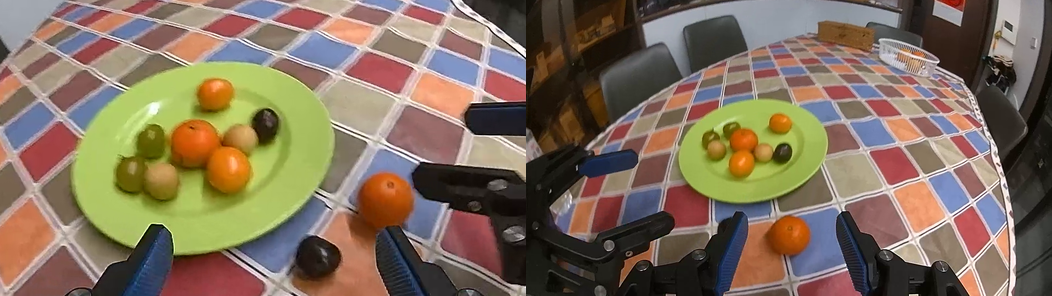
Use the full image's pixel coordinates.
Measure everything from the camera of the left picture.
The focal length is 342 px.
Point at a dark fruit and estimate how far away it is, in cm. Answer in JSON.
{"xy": [318, 256], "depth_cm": 19.3}
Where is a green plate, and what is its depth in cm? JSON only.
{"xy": [278, 202], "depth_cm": 22.7}
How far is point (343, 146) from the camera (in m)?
0.29
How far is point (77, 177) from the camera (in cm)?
24.4
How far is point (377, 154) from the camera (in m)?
0.28
